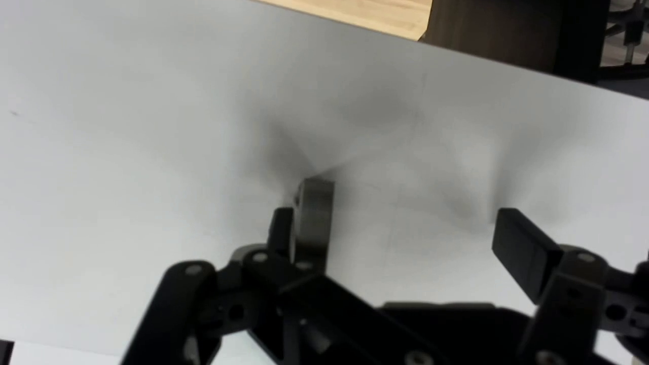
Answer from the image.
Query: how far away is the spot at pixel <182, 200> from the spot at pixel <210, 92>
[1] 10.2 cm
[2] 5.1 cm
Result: 2
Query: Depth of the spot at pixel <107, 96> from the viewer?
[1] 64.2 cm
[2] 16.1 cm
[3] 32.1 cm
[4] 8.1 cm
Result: 2
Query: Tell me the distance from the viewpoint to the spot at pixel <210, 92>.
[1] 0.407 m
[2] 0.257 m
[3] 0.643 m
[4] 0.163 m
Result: 4
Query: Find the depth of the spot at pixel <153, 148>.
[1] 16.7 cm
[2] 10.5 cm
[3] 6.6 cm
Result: 1
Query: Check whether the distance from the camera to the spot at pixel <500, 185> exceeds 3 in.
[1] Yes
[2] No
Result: 1
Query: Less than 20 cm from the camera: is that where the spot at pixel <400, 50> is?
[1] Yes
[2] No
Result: 1
